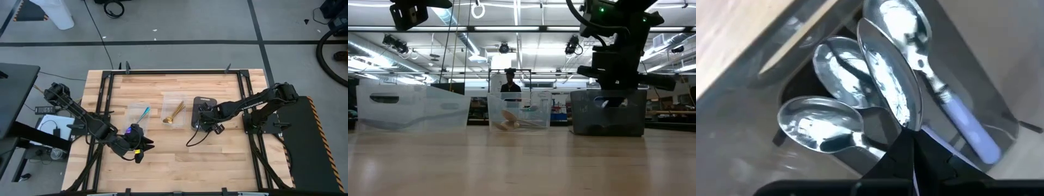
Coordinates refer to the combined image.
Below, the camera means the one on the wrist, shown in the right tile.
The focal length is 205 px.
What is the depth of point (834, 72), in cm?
11.1
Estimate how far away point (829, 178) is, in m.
0.146
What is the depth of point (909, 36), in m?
0.114
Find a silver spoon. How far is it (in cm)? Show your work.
Position in the image: (887, 81)
Endpoints: (876, 83), (906, 63)
Size in the image = √((906 - 876)² + (83 - 63)²) = 36 px
True size ≈ 1.6 cm
Distance = focal length × true size / size in the image = 205 × 1.6 / 36 = 9.1 cm
